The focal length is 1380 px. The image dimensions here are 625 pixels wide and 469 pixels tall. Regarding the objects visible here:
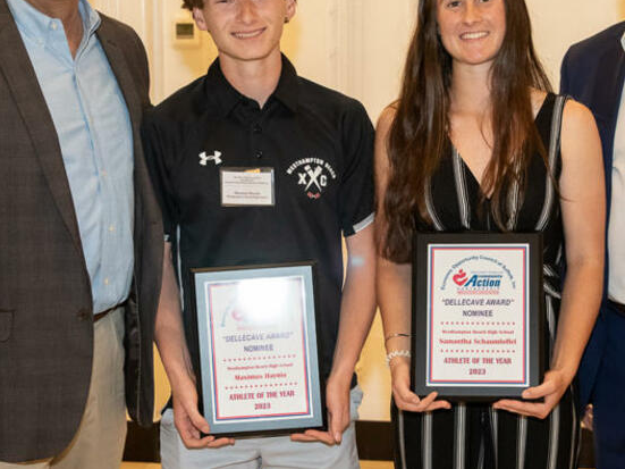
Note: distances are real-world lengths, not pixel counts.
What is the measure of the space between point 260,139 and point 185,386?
52 centimetres

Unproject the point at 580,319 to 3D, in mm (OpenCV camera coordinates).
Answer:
(533, 171, 2778)

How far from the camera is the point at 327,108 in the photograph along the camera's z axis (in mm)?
2828

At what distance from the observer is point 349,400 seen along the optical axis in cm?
285

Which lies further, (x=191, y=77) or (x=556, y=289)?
(x=191, y=77)

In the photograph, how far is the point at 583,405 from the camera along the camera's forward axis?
3.00 metres

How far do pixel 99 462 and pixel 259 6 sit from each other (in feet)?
3.52

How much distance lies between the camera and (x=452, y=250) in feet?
8.93

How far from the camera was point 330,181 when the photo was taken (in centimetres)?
279

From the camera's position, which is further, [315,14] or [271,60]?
[315,14]

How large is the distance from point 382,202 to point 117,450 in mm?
848

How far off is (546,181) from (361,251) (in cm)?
40

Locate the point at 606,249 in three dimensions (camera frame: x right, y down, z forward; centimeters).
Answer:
(63, 3, 299)

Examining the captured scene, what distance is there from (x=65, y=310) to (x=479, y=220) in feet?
2.78

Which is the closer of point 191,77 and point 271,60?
point 271,60

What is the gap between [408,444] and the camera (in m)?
2.82

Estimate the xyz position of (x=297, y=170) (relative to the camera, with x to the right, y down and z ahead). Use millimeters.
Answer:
(-30, -126, 2762)

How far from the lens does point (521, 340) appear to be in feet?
8.89

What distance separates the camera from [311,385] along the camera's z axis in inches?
109

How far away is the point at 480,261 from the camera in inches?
107

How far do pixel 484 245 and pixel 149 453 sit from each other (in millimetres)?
3604
